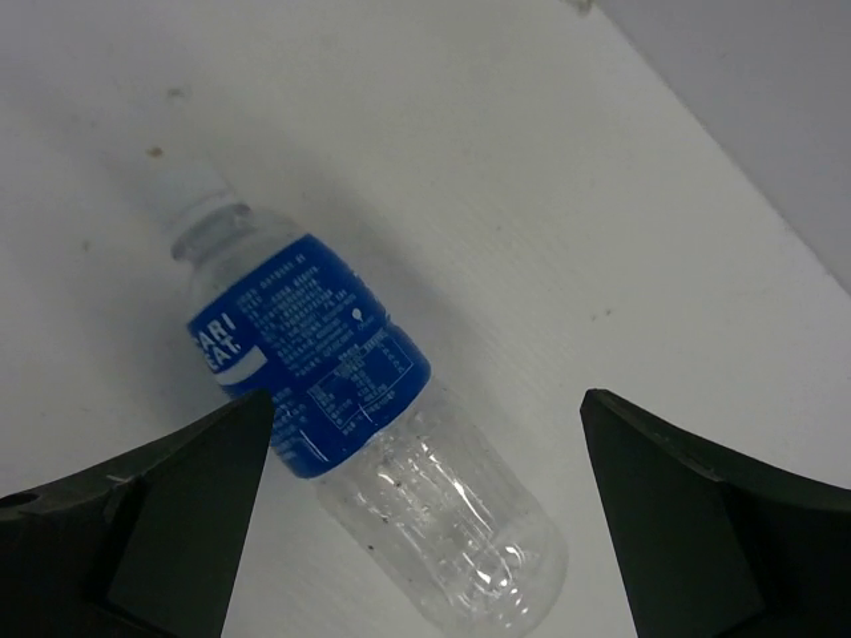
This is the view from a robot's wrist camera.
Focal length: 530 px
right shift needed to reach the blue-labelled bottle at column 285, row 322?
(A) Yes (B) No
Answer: (B)
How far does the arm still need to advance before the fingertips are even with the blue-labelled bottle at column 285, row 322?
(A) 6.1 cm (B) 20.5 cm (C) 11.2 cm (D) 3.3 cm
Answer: (D)
